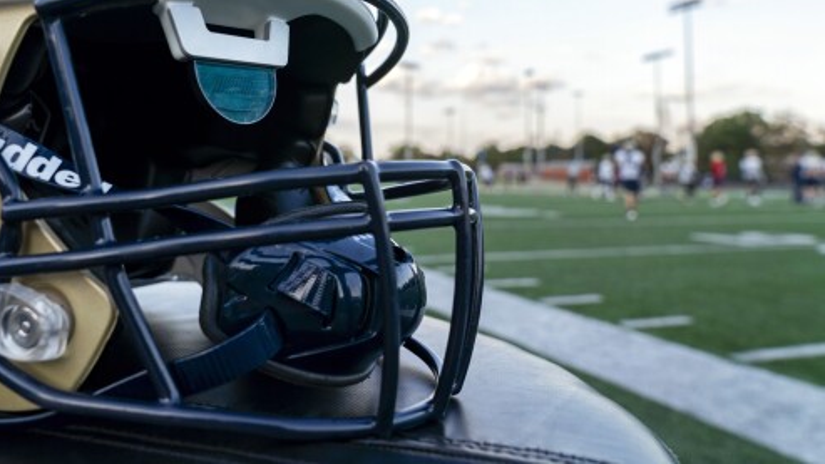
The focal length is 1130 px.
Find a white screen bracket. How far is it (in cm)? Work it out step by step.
Location: (223, 44)
Edges: (161, 24), (288, 52)
Apparent size = sqrt((288 - 161)^2 + (52 - 24)^2) = 130 px
True size ≈ 5.6 cm
Distance from the camera = focal length * true size / apparent size = 1130 * 5.6 / 130 = 48.7 cm
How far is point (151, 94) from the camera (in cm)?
60.6
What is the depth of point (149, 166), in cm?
65.4
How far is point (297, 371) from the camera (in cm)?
48.1
